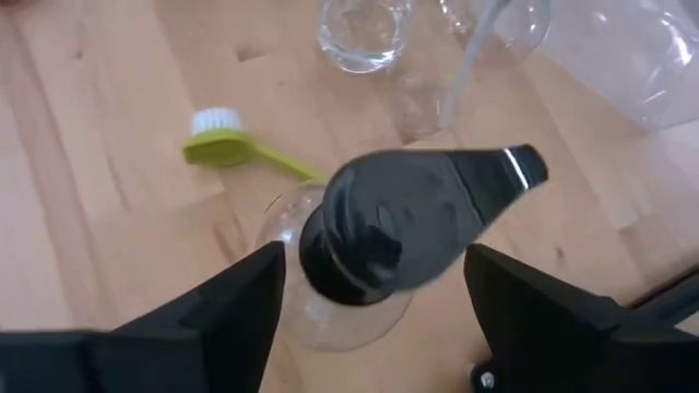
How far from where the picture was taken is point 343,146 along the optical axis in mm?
285

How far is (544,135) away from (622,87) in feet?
0.331

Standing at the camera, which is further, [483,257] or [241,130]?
[241,130]

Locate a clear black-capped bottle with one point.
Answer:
(371,246)

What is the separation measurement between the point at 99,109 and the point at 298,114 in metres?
0.149

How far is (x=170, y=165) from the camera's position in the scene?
263 mm

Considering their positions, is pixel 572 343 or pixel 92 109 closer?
pixel 572 343

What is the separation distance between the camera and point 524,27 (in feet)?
1.101

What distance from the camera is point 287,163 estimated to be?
26.3 centimetres

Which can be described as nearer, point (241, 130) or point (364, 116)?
point (241, 130)

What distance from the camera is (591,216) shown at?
30.4cm

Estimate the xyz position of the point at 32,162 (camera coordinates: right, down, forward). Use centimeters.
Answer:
(-22.6, -2.3, 25.1)

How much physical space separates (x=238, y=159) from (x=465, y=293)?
0.201 metres

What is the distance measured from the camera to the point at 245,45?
0.292 m

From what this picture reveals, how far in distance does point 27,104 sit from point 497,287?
1.097 feet

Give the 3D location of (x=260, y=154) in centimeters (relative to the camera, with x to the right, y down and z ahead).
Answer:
(-6.6, -3.0, 26.4)

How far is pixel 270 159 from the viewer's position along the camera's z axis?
0.875 ft

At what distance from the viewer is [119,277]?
0.243 m
